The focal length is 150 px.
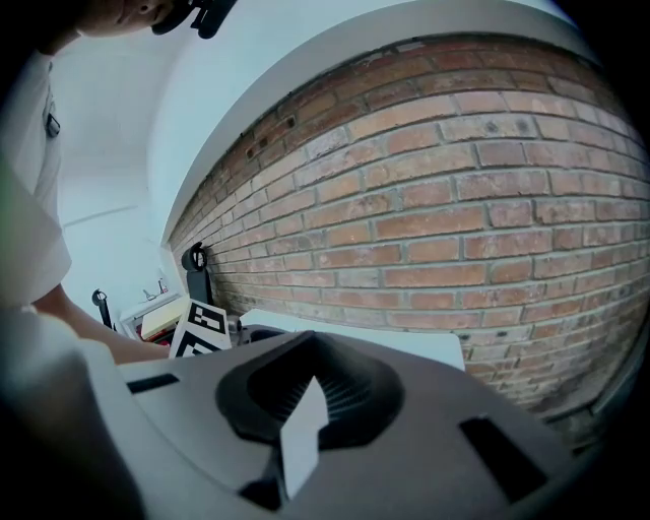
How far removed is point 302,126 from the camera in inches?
13.03

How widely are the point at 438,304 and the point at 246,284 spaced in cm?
74.5

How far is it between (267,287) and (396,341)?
496 millimetres

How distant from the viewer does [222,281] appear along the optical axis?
83.7cm

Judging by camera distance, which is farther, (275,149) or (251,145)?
(251,145)

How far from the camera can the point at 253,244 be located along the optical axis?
0.57 meters

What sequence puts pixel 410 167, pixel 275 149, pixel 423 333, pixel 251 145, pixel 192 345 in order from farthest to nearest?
pixel 251 145, pixel 275 149, pixel 423 333, pixel 410 167, pixel 192 345

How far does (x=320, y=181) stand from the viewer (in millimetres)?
360

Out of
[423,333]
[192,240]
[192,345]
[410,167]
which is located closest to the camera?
[192,345]

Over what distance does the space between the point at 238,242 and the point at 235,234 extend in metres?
0.04

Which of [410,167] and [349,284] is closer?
[410,167]

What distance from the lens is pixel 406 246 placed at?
1.002 ft

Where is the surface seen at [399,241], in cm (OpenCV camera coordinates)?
(16.7, -3.9, 31.1)

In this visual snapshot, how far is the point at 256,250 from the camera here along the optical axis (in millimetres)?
566

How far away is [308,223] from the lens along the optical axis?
1.358ft

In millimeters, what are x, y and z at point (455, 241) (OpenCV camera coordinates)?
(266, -36, 250)

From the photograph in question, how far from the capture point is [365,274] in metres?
0.38

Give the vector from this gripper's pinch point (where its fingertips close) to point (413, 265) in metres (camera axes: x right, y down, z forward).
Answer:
(0.207, -0.039, 0.202)

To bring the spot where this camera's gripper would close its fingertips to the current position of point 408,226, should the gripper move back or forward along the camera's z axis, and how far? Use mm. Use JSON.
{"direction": "forward", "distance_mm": 186}

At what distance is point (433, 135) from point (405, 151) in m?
0.07

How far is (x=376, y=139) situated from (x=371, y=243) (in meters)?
0.23

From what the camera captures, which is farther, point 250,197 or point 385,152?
point 250,197

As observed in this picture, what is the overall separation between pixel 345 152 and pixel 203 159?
0.53 m

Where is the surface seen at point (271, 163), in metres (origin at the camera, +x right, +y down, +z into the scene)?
(-0.155, -0.294, 0.413)

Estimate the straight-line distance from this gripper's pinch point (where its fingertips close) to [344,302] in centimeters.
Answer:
33.9

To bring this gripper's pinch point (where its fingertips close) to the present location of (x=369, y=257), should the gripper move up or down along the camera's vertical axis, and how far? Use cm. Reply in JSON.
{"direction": "up", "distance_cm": 5.7}

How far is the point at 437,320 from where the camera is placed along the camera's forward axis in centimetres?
30.7
